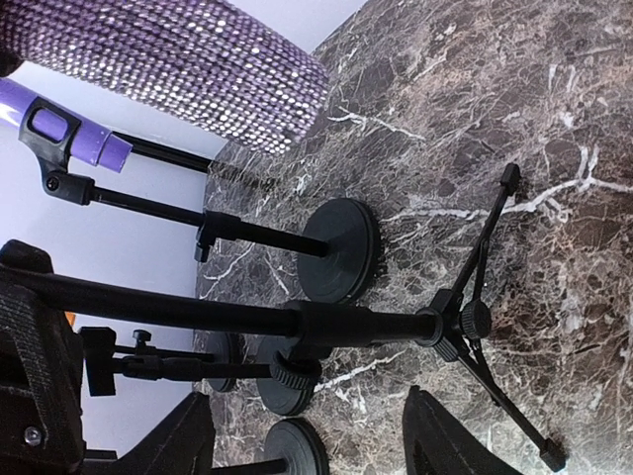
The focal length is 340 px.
**Question:** Distance from the end of the fingers to the microphone at (x=199, y=59), please. Give it in cm. No need to be exact.
**Answer:** 10

**Question:** How far must the arm move sideways so the gripper is aligned with the round black knob at (x=476, y=319), in cm? No need to be exact. Count right as positive.
**Answer:** 9

**Question:** How far is the fingertip position from the stand at (x=315, y=327), in cm? No need to be exact.
**Answer:** 3

**Question:** Where along the depth axis is the round black knob at (x=476, y=319), counting from the camera, in cm? No need to be exact.
**Answer:** 16

